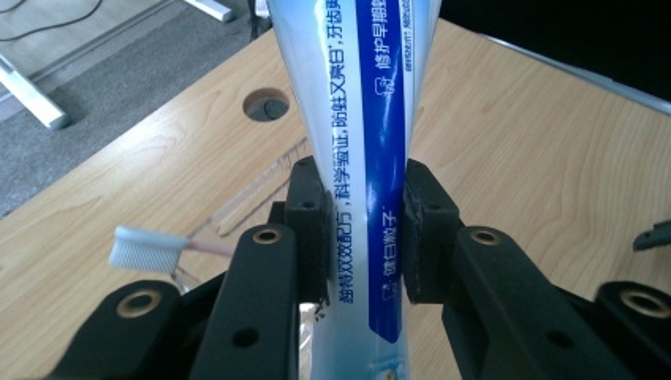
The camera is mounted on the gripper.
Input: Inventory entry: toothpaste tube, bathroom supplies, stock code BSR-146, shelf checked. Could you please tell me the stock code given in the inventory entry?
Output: The stock code is BSR-146.
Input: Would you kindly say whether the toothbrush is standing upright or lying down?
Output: Lying down
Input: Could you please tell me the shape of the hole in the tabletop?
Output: Round
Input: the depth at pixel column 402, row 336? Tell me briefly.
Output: Approximately 3.8 in.
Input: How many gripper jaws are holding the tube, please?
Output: Two jaws
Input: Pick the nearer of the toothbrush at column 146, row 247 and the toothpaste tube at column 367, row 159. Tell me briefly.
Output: The toothpaste tube, by the look of it.
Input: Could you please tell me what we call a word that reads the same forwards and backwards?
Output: It is called a palindrome.
